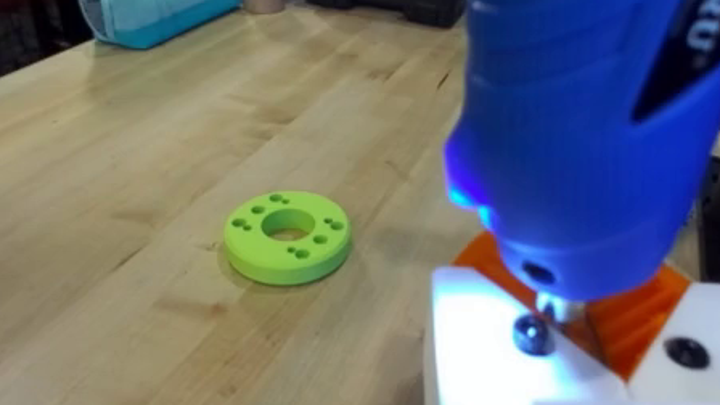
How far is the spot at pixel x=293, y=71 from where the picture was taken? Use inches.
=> About 26.7 in
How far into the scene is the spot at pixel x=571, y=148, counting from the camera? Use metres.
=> About 0.099 m
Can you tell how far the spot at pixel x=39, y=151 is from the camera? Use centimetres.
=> About 52.4 cm
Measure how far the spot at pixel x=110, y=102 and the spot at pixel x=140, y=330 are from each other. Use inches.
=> About 12.5 in
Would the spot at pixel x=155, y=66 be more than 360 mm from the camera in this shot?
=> Yes
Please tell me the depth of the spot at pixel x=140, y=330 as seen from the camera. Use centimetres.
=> About 36.4 cm
